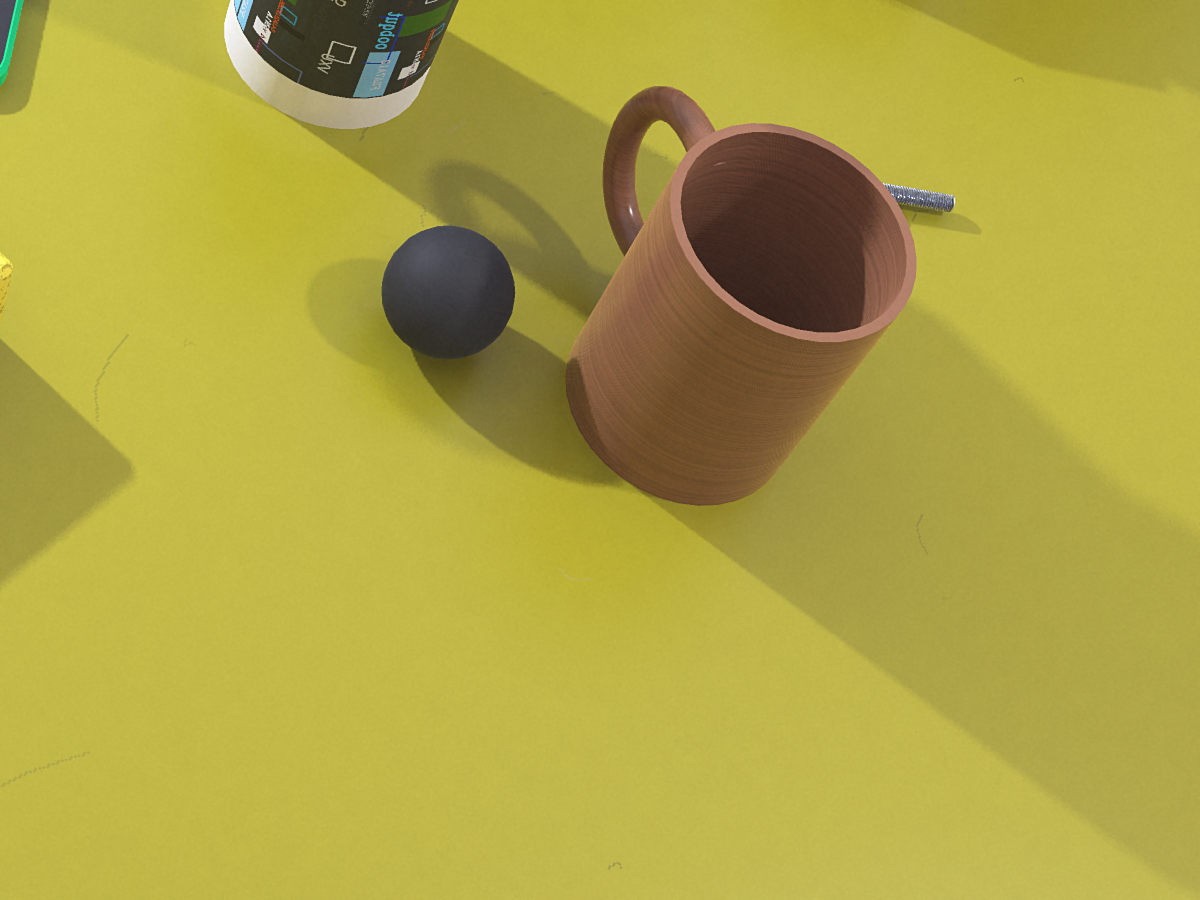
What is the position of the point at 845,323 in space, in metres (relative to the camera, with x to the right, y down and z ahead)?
(0.071, -0.037, 0.680)

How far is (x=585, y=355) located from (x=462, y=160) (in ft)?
0.283

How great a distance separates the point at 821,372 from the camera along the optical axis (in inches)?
25.02

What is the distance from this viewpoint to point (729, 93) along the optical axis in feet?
2.564

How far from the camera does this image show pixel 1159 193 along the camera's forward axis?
2.712 feet

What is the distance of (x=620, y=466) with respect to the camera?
2.243 ft

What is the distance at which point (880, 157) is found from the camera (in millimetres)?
790

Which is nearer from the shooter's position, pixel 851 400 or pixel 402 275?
pixel 402 275

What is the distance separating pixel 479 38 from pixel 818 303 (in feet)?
0.493

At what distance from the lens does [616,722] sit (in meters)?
0.644

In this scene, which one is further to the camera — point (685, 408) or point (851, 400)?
point (851, 400)

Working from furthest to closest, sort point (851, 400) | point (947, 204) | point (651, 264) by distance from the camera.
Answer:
point (947, 204) > point (851, 400) > point (651, 264)

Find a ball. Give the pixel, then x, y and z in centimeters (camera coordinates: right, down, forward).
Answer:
(448,292), at (-4.2, -4.4, 65.7)

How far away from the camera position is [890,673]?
0.683m

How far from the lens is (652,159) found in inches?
29.73

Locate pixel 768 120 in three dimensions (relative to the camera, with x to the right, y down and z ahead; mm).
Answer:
(56, -109, 781)

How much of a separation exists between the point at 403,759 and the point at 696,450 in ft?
0.403
